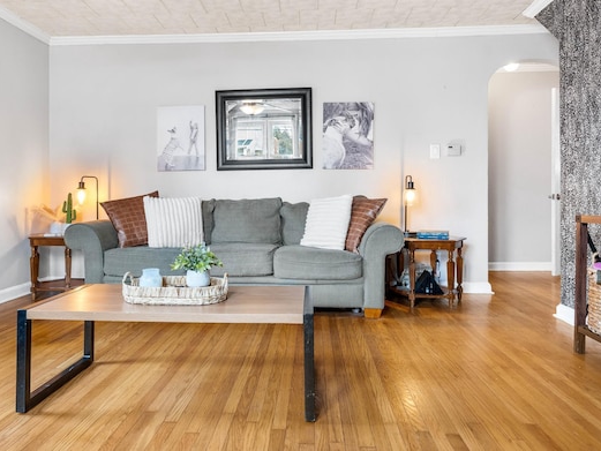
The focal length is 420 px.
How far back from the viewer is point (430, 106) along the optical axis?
395cm

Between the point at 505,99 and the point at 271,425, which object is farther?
the point at 505,99

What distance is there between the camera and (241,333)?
8.82 feet

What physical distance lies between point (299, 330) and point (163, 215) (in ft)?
4.94

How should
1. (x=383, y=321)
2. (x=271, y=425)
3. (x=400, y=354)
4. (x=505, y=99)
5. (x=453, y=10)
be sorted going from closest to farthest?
(x=271, y=425) → (x=400, y=354) → (x=383, y=321) → (x=453, y=10) → (x=505, y=99)

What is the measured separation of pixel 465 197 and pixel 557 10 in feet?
5.21

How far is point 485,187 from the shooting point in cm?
395

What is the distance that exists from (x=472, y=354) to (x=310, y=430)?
1203mm

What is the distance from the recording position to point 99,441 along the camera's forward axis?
1.41 m

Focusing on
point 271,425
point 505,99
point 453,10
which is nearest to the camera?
point 271,425

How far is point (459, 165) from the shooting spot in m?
3.95

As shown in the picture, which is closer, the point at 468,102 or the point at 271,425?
the point at 271,425

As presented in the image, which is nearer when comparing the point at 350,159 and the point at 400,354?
the point at 400,354

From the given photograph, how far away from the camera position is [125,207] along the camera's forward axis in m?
3.45

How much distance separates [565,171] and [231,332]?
259cm

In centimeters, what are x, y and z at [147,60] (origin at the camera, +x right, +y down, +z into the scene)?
(-147, -158, 404)

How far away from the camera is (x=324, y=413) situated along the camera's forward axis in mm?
1618

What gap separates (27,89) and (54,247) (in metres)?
1.48

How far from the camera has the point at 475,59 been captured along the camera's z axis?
3918 millimetres

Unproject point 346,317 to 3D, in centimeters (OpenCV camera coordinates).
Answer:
(33, 66, 306)

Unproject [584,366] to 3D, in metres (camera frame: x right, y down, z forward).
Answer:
(1.41, 0.70, 2.14)

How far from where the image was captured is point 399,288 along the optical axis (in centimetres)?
350

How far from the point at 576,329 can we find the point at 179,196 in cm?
329
